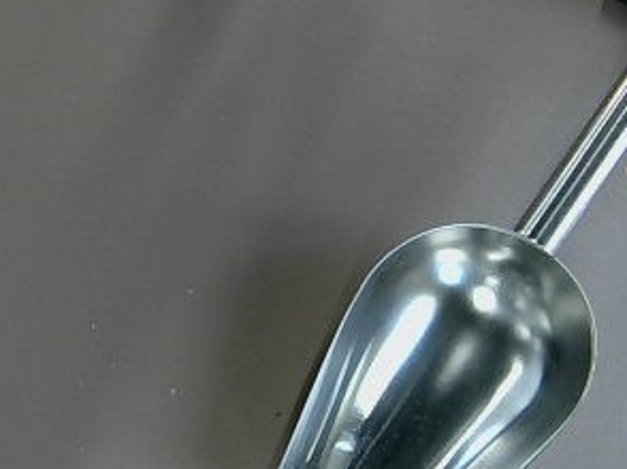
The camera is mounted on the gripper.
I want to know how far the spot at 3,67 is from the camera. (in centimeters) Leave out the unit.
41.9
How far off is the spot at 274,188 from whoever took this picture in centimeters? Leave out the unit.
43.1
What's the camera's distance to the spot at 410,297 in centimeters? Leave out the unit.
40.6
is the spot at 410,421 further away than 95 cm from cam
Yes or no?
no
